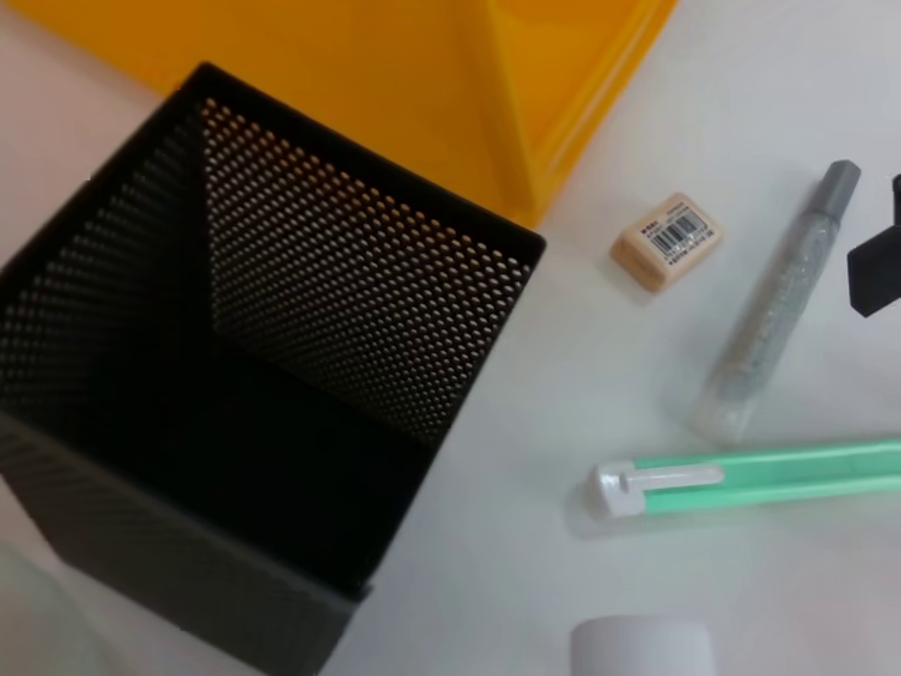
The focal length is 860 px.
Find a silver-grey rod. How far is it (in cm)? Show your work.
Location: (782, 303)
Edges: (758, 290), (803, 312)
Size in the image = √((803 - 758)² + (312 - 290)²) = 50 px
Actual size ≈ 1.6 cm
Distance from the camera = focal length · actual size / size in the image = 860 · 1.6 / 50 = 27.5 cm
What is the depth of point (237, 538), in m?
0.12
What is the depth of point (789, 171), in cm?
33.2
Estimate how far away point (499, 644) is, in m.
0.23
